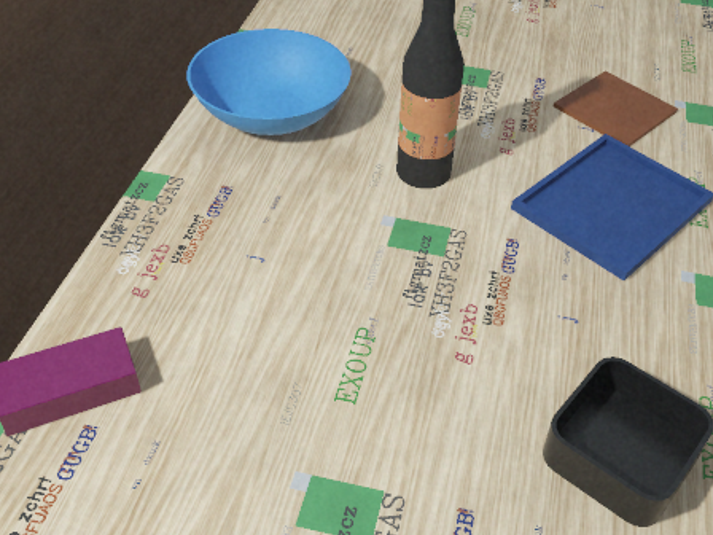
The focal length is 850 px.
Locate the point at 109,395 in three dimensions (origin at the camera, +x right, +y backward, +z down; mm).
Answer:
(-197, -696, 102)

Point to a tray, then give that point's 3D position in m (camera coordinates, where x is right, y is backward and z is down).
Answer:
(613, 204), at (0.271, -0.876, -0.067)

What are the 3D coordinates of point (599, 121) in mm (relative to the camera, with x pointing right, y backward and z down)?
(285, -973, -172)

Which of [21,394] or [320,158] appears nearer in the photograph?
[21,394]

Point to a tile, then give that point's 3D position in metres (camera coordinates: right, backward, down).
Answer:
(615,109), at (0.310, -0.991, -0.191)

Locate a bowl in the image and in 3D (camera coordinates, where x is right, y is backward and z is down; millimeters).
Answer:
(269, 80), at (-103, -1013, -225)

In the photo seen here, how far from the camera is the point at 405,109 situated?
83.7 cm

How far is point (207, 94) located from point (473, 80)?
32.5cm

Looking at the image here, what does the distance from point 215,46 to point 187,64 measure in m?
0.495

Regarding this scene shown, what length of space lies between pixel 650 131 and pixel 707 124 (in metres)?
0.076

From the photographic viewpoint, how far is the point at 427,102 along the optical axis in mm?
814

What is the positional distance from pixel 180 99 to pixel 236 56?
484 mm

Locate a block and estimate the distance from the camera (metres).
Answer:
(64, 381), 0.684 metres

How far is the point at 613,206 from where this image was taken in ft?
2.869

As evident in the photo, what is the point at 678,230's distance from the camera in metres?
0.851

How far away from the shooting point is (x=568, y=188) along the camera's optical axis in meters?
0.893

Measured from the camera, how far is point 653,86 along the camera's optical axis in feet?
3.400

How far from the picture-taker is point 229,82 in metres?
0.995

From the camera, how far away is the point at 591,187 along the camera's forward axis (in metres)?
0.895
